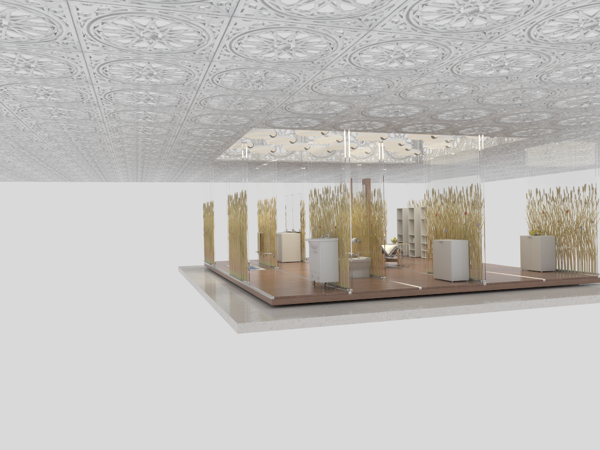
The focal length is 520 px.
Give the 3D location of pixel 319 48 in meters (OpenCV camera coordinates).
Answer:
(0.19, -1.72, 5.08)

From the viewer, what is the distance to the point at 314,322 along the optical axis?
273 inches

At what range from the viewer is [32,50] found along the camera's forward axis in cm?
493

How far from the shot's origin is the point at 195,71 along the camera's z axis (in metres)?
5.74

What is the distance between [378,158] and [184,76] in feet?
15.8

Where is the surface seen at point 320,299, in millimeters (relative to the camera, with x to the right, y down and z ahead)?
(309, 1141, 7935)

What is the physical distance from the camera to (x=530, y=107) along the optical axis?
7.96 m

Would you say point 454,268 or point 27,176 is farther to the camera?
point 27,176

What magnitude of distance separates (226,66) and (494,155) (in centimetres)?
1034

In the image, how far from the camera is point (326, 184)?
29.2 feet

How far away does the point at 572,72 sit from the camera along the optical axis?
6068 mm

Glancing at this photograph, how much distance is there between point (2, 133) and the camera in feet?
30.2

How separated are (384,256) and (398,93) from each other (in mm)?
3736

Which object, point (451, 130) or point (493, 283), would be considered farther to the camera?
point (451, 130)

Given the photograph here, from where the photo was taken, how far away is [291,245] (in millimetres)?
14393

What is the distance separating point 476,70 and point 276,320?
12.7 feet

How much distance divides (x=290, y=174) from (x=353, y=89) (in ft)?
28.5

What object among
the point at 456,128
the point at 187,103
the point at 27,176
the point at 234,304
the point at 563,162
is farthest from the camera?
the point at 27,176

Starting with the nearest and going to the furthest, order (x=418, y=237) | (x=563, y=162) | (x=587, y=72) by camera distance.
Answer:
(x=587, y=72)
(x=563, y=162)
(x=418, y=237)

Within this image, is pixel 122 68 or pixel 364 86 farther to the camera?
pixel 364 86

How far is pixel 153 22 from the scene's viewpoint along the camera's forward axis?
432cm

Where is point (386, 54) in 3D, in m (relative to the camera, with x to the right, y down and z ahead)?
(0.88, -1.73, 5.28)

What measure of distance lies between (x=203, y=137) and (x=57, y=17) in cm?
598
